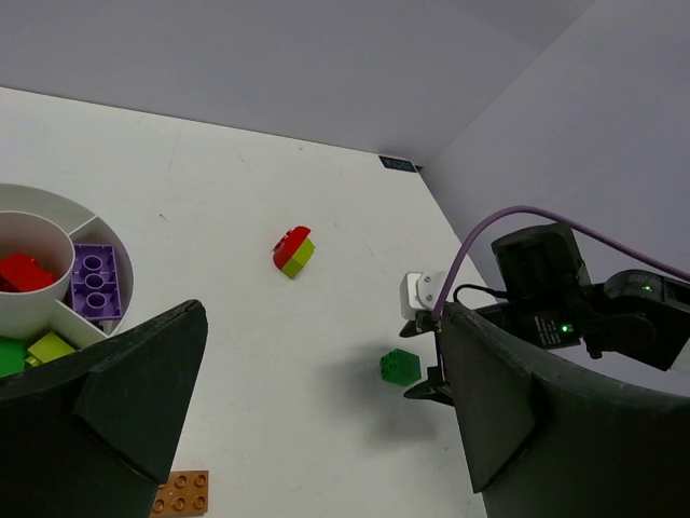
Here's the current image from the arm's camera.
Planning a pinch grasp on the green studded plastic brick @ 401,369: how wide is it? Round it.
5 centimetres
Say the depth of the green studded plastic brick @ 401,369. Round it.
53 centimetres
